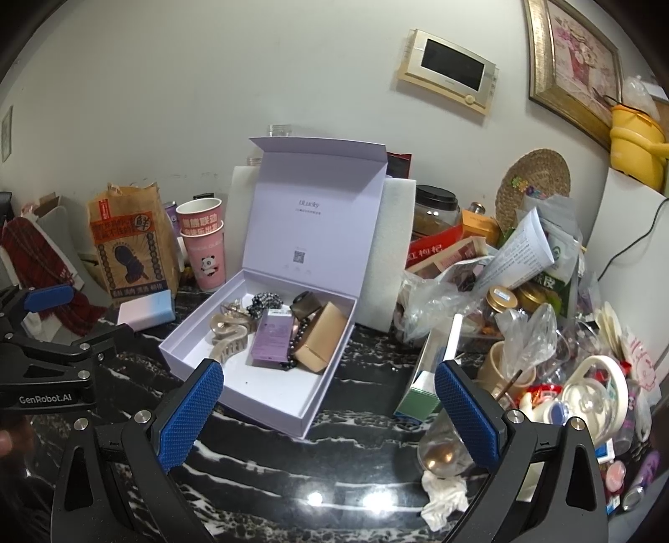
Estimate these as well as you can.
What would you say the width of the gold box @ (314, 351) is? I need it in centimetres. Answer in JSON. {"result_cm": 4.9}
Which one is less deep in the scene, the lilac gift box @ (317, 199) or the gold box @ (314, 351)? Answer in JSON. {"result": "gold box"}
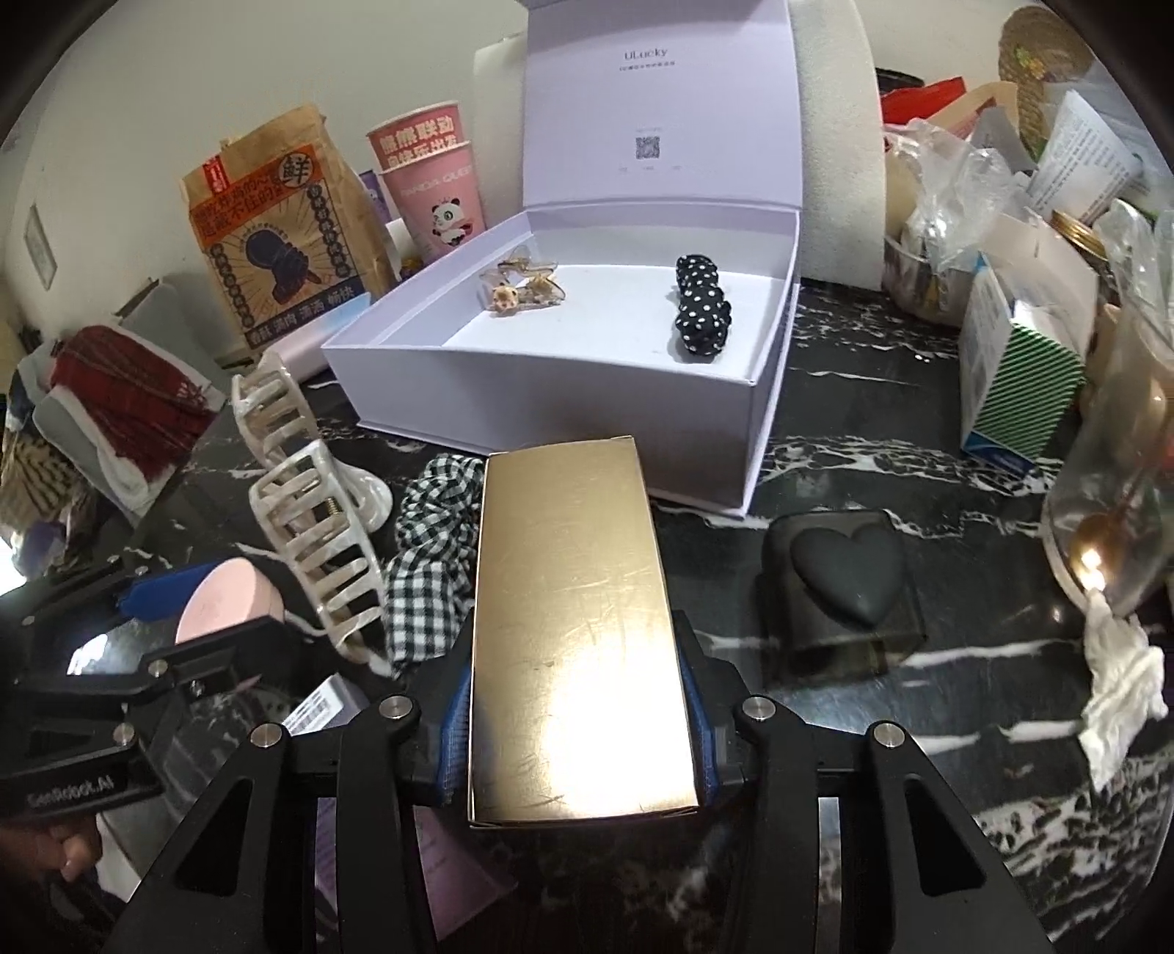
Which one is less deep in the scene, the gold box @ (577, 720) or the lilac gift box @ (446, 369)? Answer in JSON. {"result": "gold box"}
